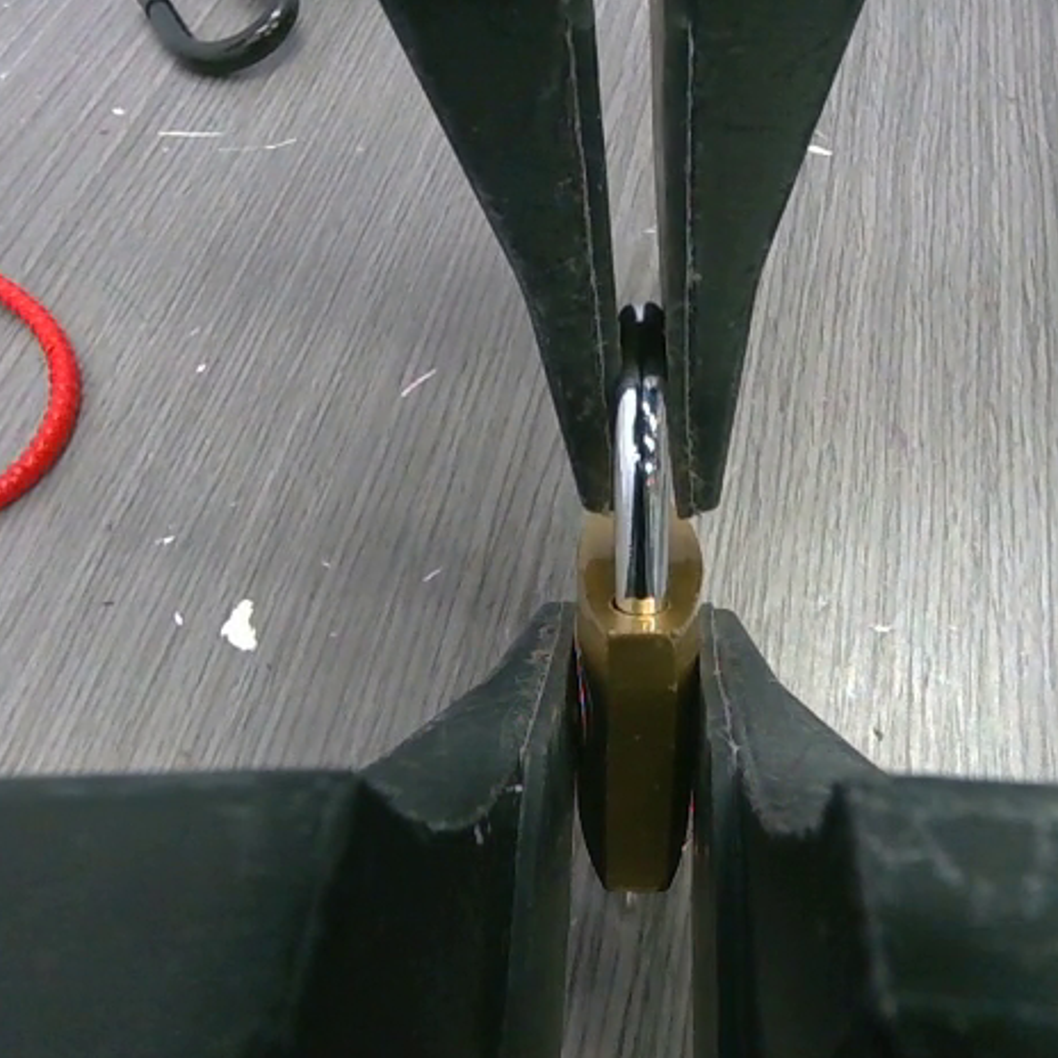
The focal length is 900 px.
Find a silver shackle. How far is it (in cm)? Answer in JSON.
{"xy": [644, 457], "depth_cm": 10.8}
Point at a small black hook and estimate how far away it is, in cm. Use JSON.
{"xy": [213, 58], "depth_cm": 24.9}
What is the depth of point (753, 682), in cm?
10.6
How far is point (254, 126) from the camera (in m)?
0.245
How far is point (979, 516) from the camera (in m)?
0.182
